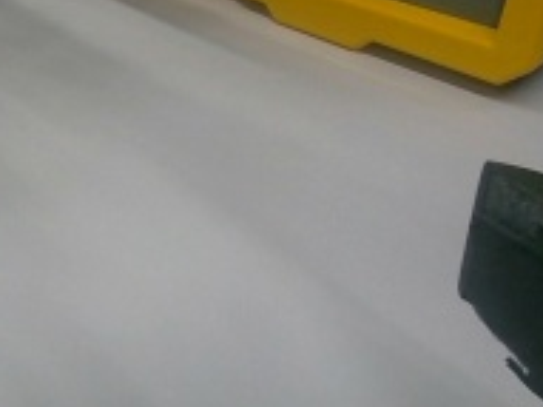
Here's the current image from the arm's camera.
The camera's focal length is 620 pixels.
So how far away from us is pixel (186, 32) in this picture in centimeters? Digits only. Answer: 31.1
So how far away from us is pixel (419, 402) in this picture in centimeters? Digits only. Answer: 16.1
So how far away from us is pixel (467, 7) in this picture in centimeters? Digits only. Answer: 26.9
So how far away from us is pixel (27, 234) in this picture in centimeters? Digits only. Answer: 19.3
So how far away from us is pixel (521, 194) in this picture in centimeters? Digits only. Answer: 8.3
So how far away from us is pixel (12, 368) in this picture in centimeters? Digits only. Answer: 15.6
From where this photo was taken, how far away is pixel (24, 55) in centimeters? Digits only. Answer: 28.4
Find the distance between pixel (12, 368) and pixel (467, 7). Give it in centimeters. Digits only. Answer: 22.4
